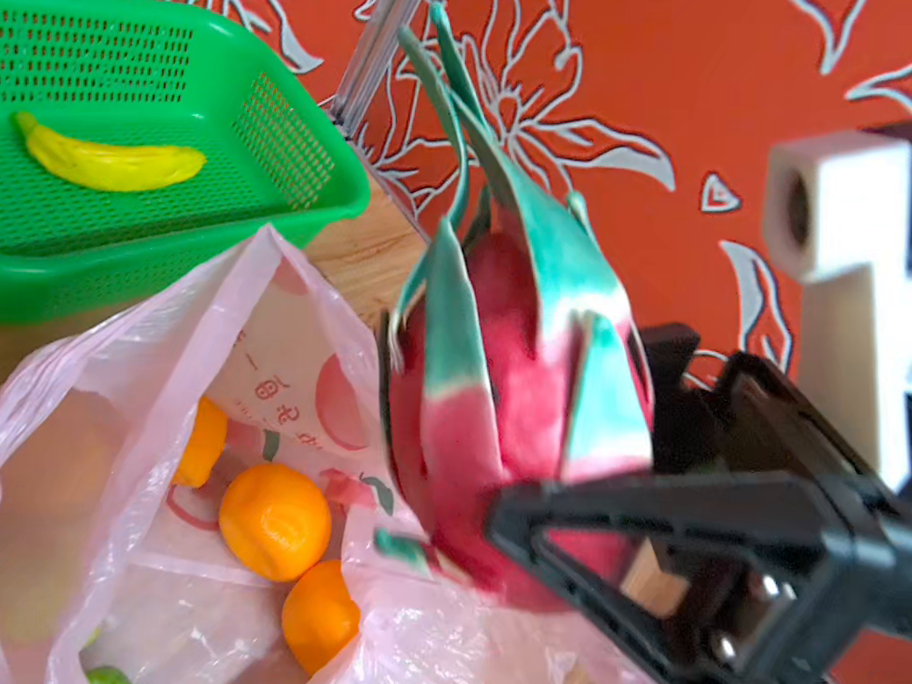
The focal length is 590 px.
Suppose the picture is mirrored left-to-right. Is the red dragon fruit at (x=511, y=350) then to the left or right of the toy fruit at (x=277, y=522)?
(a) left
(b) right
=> a
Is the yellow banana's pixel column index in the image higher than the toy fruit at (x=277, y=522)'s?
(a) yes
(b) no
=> b
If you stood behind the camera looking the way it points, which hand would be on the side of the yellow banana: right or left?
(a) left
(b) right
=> a
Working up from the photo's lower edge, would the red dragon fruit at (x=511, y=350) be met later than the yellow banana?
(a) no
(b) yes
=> a
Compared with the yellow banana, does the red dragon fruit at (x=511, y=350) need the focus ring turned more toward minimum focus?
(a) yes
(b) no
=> a
